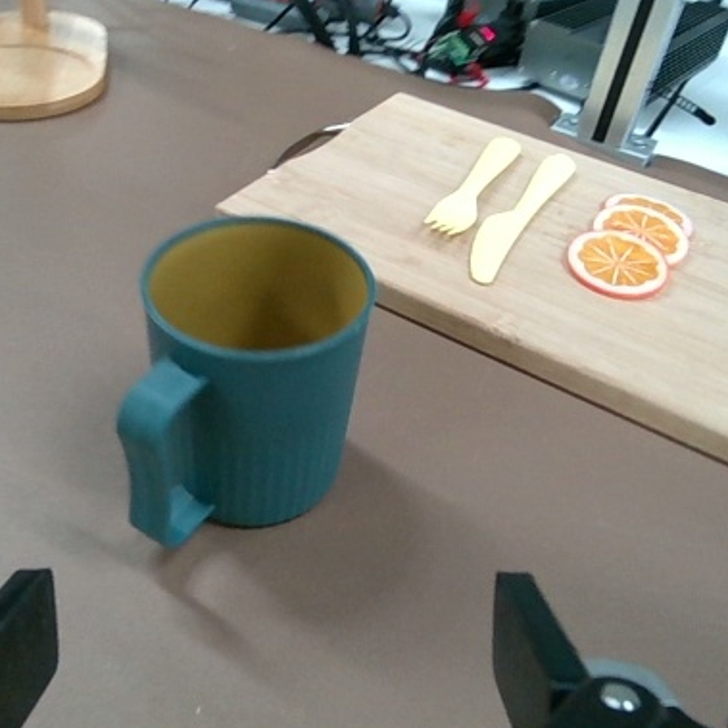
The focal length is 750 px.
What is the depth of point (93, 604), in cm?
26.5
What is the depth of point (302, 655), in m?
0.26
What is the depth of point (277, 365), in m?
0.24
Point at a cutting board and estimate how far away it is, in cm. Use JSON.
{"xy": [702, 362], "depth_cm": 37.7}
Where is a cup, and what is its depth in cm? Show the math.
Pixel: (258, 304)
Opposite edges: (218, 521), (269, 220)
Apparent size = √((269 - 218)² + (521 - 220)²) = 305 px
Actual size ≈ 12.0 cm
Distance from the camera = focal length × actual size / apparent size = 750 × 12.0 / 305 = 29.5 cm
